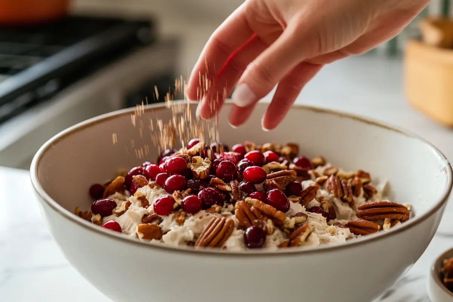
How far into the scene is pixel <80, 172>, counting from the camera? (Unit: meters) 0.509 m
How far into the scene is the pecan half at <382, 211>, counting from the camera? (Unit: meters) 0.472 m
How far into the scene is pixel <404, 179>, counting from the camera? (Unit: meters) 0.513 m
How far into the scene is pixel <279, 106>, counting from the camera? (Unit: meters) 0.553 m
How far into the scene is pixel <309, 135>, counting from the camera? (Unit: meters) 0.568 m
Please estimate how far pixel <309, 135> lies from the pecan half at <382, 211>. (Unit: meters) 0.113 m
